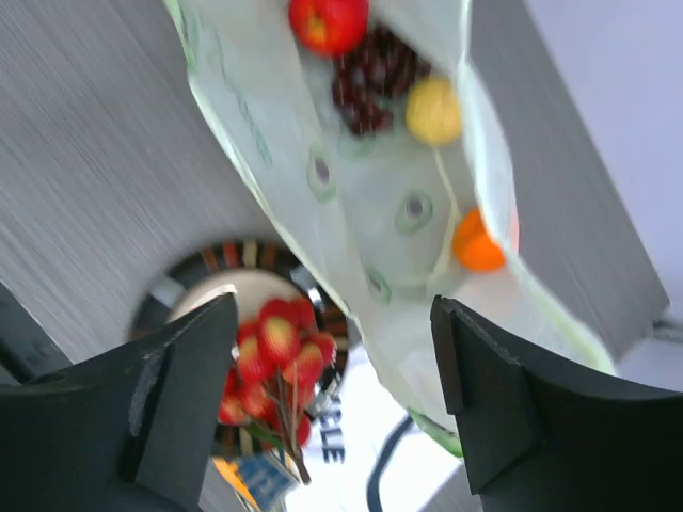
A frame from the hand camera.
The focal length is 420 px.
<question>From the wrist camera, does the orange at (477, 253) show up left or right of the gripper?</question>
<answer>right</answer>
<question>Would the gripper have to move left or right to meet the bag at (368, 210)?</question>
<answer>right</answer>
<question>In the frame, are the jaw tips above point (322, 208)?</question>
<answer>no</answer>
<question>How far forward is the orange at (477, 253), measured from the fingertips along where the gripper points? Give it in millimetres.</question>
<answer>226mm</answer>
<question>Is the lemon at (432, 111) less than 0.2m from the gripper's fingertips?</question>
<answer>no</answer>
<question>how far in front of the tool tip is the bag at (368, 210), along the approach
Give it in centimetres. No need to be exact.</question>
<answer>27cm</answer>
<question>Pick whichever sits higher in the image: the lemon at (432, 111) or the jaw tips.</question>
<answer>the lemon at (432, 111)</answer>
